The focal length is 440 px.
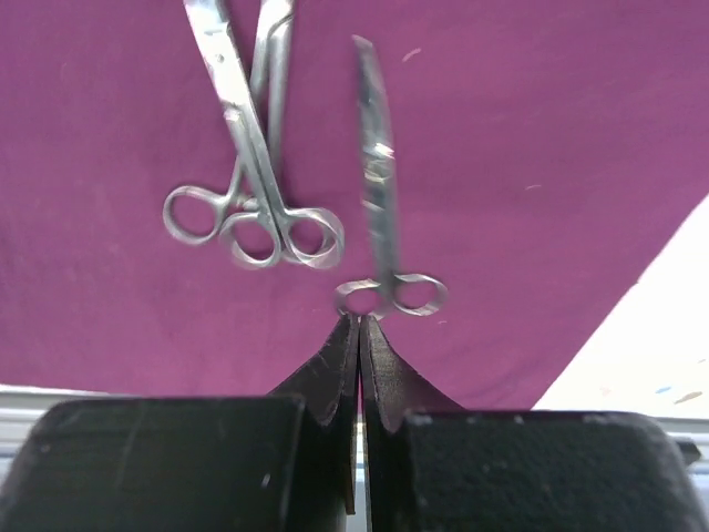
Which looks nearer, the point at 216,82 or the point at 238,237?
the point at 216,82

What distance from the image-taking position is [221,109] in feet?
0.51

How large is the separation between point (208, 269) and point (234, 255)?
1.6 cm

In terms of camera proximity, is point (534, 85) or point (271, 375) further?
point (271, 375)

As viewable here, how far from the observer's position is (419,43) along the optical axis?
0.14 meters

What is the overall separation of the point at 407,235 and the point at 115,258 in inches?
5.29

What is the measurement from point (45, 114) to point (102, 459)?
0.556 feet

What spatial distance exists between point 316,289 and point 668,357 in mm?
226

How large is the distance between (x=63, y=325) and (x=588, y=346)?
0.30 m

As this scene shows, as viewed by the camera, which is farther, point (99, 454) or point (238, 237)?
point (238, 237)

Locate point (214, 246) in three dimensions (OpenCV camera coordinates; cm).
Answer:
(-6.7, -1.2, 19.6)

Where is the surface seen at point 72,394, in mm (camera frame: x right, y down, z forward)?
(-184, 77, 273)

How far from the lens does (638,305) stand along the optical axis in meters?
0.24

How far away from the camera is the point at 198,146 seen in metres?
0.16

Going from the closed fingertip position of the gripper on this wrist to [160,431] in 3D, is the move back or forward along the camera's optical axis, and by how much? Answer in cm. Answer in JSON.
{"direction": "back", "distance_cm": 11.7}

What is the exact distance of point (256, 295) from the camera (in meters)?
0.22

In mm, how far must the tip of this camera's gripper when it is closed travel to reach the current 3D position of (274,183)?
67

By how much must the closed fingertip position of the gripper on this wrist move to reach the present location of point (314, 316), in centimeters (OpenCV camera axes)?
(-2.5, 0.5, 8.0)

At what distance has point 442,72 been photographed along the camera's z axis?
14.9 cm

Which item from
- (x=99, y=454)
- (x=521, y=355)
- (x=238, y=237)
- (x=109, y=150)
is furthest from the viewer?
(x=521, y=355)

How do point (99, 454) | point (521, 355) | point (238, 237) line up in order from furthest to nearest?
point (521, 355)
point (238, 237)
point (99, 454)

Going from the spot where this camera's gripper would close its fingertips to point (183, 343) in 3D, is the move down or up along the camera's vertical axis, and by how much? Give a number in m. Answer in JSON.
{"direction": "down", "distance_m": 0.021}

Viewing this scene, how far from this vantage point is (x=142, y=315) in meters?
0.23

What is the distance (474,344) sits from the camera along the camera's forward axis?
252mm

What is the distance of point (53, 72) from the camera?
0.473 ft

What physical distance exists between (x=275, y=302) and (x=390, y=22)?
137 mm

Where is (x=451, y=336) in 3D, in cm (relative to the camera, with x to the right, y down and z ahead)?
(5.0, 3.6, 24.6)
